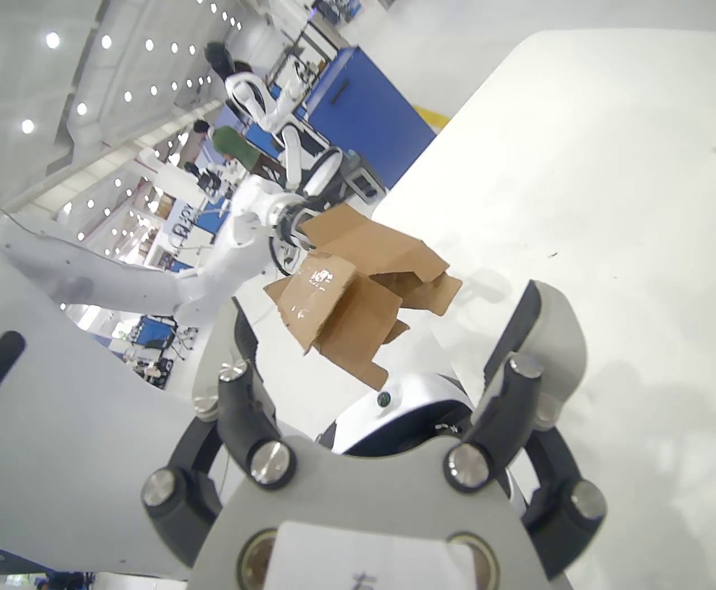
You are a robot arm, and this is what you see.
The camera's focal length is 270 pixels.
Q: Need to know the nearer one: the point at [110, 58] or the point at [262, 417].
A: the point at [262, 417]
Q: Is the point at [429, 96] located more distant from the camera compared to the point at [615, 114]? Yes or no?
A: yes
Q: From where the camera stands, is the point at [92, 74] or the point at [530, 198] closer?
A: the point at [530, 198]
Q: does the point at [185, 154] sit further than 2 metres away from the lens
Yes or no?
A: yes
